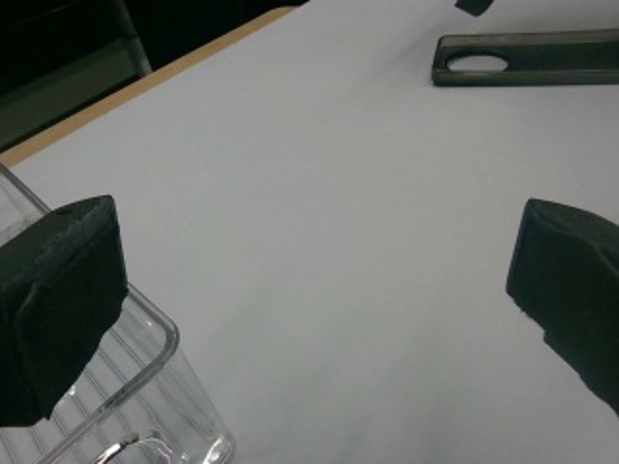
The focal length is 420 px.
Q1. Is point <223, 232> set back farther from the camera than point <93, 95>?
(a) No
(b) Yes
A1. (a) No

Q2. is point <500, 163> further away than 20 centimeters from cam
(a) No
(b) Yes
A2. (b) Yes

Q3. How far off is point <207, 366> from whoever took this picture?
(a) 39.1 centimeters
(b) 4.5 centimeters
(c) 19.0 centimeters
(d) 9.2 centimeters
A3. (c) 19.0 centimeters

